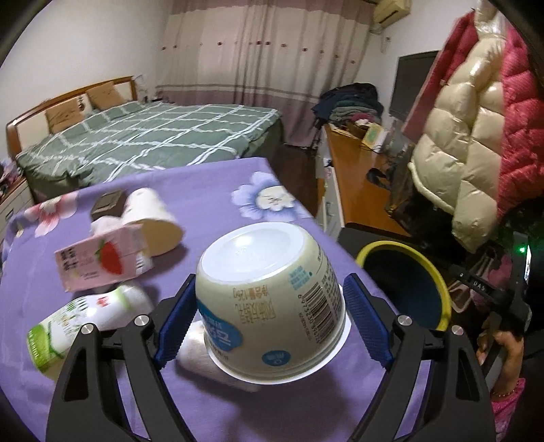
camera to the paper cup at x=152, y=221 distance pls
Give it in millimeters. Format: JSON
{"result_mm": 208}
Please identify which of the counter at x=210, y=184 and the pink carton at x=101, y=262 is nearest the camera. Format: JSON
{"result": "pink carton"}
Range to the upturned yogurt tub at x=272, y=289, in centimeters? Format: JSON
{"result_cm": 8.1}
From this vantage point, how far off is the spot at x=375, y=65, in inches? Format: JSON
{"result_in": 71.6}
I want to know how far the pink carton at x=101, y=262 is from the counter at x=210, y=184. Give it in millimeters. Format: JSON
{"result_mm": 242}
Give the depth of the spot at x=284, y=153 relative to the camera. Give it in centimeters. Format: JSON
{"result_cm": 257.4}
